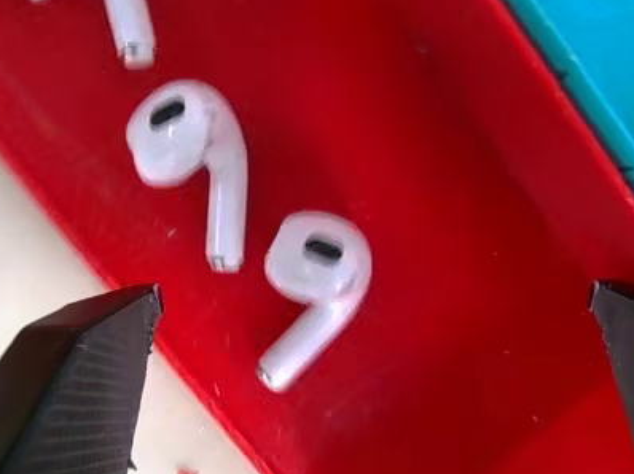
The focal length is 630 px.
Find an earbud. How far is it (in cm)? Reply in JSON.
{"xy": [185, 128], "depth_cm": 15.0}
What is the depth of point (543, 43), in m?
0.12
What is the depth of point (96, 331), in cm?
7.6
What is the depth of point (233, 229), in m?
0.16
